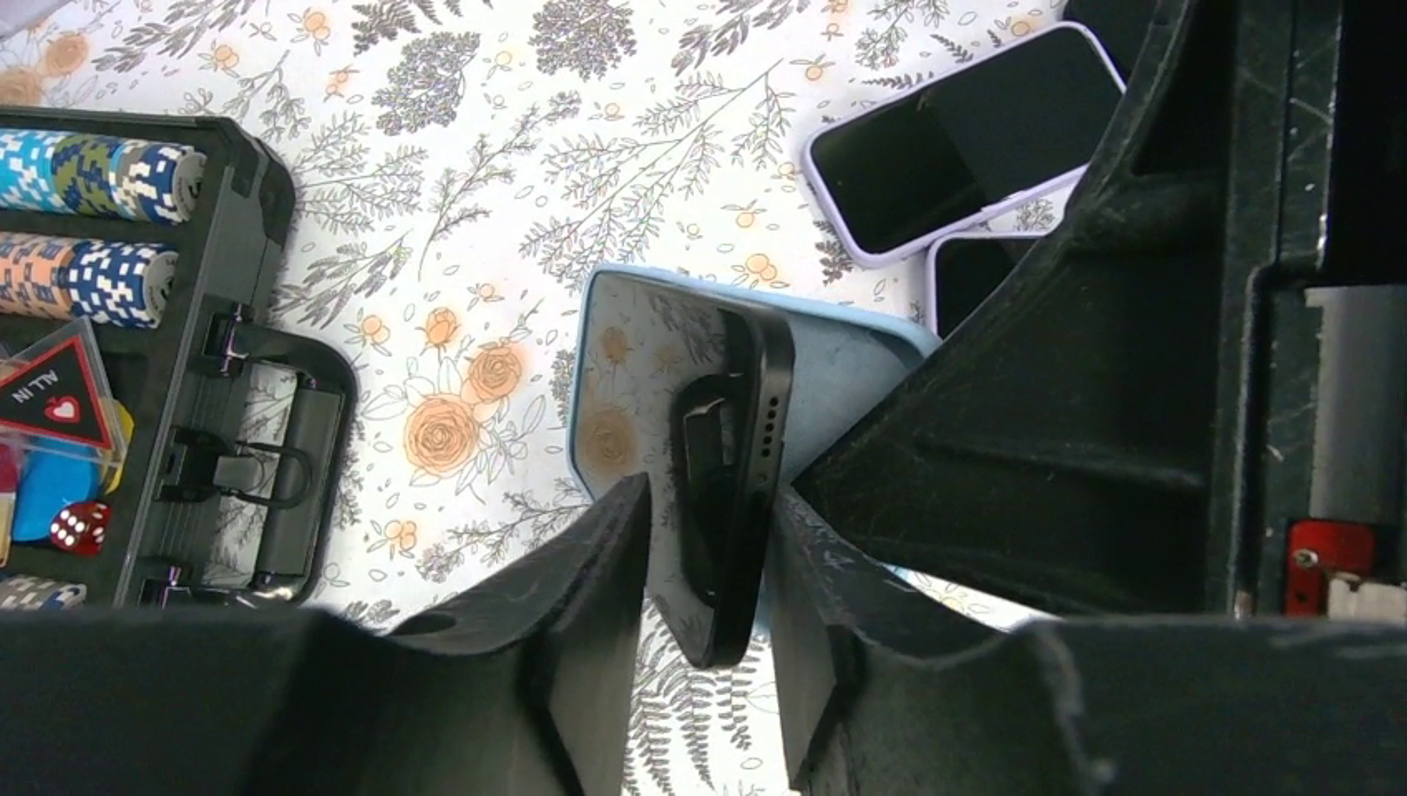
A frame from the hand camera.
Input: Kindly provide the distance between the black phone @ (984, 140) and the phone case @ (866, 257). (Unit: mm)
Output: ~82 millimeters
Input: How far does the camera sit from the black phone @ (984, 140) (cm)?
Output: ~34.0 centimeters
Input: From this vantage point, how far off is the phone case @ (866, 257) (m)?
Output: ~0.336 meters
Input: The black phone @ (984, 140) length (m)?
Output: ~0.154 meters
